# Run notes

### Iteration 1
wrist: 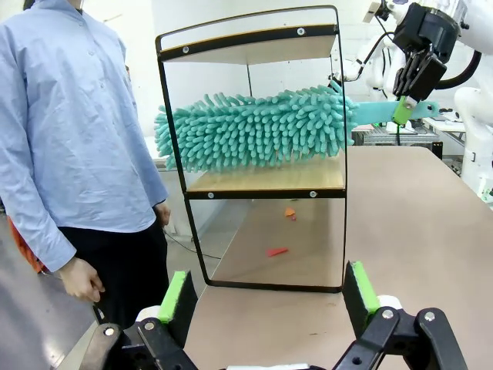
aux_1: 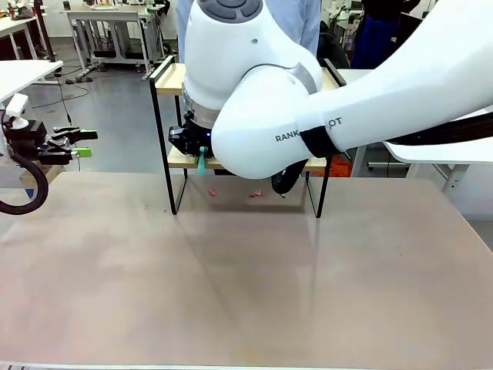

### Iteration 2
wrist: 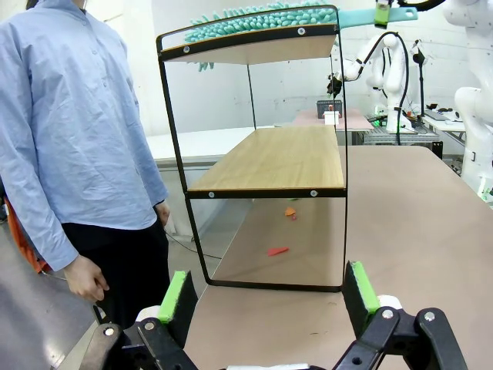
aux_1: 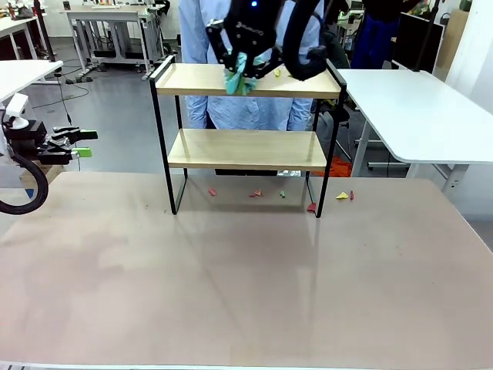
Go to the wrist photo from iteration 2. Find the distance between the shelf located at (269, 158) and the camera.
0.438 metres.

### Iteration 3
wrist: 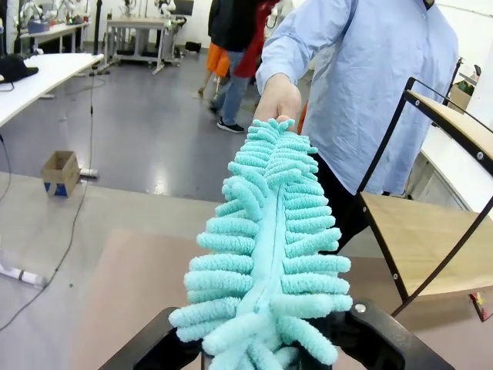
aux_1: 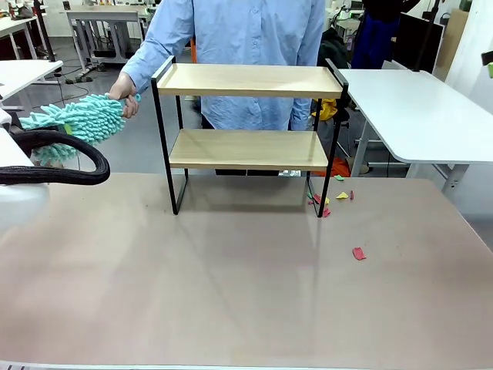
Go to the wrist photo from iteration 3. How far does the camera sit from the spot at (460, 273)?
0.320 metres.
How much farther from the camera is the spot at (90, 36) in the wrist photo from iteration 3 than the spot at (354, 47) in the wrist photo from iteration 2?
1.680 metres.
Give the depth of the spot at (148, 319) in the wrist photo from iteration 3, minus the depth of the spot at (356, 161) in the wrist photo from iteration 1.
-0.509 metres.
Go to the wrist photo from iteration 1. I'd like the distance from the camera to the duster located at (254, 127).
0.329 metres.
